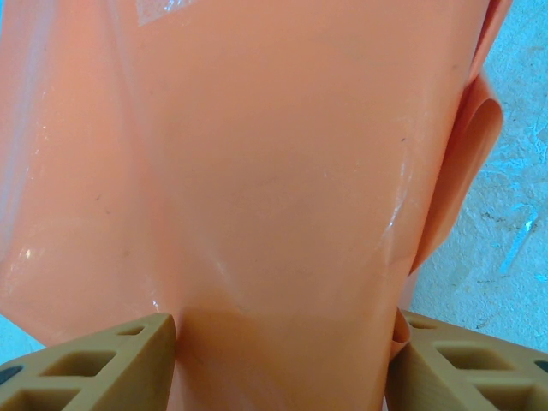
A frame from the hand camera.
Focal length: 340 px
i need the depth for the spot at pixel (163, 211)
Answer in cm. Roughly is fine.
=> 9
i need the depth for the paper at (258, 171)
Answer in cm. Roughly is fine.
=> 8
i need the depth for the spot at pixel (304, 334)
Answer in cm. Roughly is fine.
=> 7
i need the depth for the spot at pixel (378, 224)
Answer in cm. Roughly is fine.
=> 7
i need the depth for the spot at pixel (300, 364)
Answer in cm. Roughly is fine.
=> 7
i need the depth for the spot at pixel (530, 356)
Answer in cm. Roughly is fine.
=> 6
